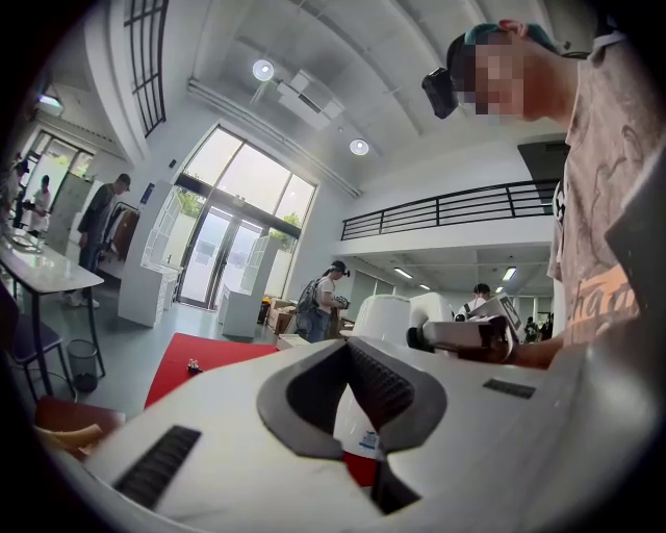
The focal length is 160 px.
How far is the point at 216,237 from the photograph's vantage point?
9.685ft

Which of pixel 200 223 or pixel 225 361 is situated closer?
pixel 225 361

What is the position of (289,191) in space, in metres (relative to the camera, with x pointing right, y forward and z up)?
(-1.361, 3.989, 1.991)

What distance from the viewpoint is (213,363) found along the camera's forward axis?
42.6cm

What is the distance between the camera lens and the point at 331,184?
4692 millimetres

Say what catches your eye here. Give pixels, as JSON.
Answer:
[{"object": "kettle", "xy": [391, 311]}]

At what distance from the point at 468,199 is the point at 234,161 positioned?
5.266m

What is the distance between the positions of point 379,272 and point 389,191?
10.331 feet

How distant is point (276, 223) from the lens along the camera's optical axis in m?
3.727

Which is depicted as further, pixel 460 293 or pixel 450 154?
pixel 460 293

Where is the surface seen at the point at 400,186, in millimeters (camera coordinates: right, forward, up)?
(1622, 3801, 2044)

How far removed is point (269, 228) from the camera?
3.691m

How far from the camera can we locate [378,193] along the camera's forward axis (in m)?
4.326

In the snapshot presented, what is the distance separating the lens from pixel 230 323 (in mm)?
2159

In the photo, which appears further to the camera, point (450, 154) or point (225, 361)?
point (450, 154)

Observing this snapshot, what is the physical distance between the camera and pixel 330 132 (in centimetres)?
370.9

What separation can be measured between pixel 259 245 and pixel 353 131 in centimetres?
391.8

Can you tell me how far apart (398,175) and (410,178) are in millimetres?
472
